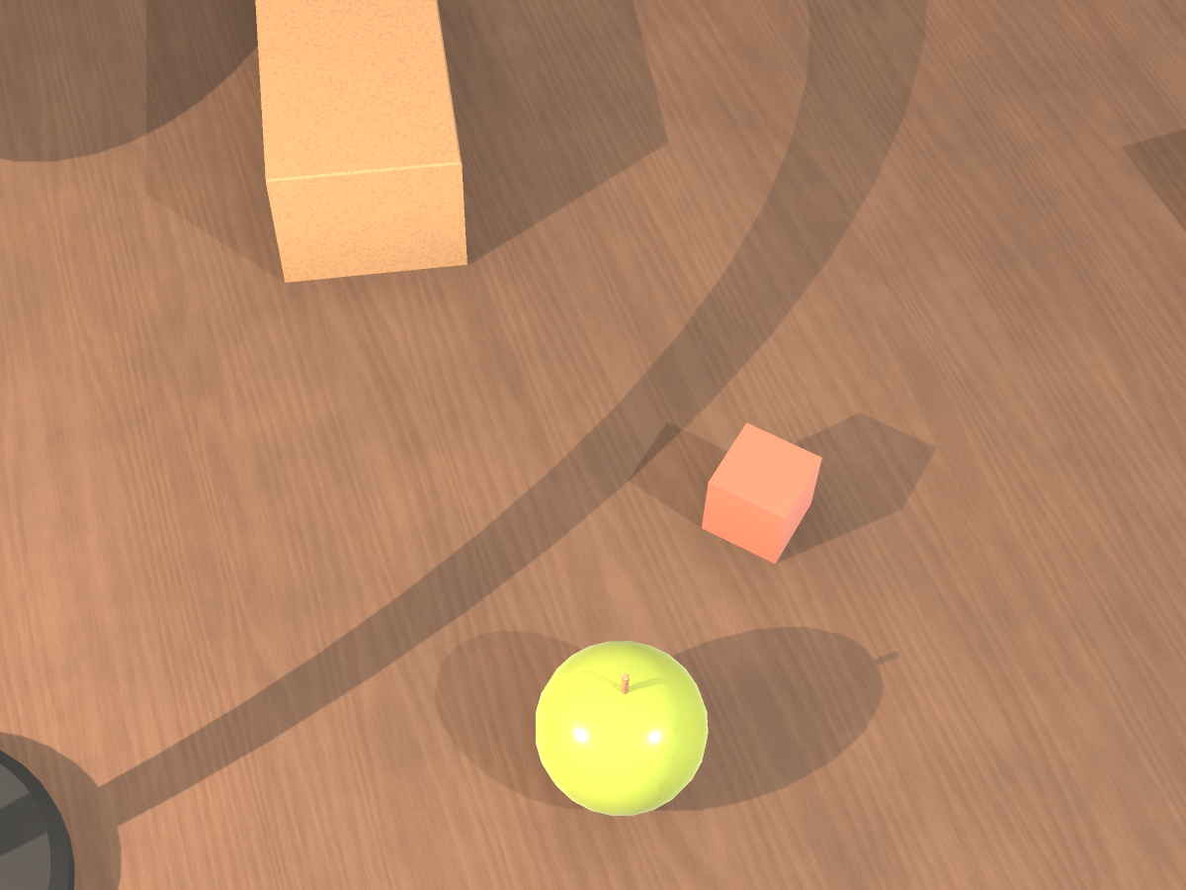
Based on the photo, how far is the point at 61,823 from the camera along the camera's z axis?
57.2 centimetres

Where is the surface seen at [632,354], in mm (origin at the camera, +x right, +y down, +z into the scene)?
(17, -39, 713)

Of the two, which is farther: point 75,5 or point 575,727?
point 75,5

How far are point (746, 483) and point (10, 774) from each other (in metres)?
0.284

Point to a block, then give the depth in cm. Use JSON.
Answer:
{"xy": [760, 492], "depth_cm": 63.4}

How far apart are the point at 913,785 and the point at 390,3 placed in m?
0.404

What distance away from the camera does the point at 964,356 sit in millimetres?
717

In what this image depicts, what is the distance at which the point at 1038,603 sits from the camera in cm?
64.7

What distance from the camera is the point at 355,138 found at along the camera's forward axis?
27.29 inches

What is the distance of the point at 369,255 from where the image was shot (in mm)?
724

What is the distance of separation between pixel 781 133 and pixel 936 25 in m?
0.115

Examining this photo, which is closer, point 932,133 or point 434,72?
point 434,72

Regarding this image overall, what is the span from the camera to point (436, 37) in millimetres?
730

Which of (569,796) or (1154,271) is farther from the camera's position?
(1154,271)

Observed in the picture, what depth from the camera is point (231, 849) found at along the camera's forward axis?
58.2 centimetres

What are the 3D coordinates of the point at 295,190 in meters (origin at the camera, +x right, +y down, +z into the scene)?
(-0.122, -0.104, 0.685)

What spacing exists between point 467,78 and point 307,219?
14.8 cm

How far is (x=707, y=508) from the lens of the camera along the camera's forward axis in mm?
650
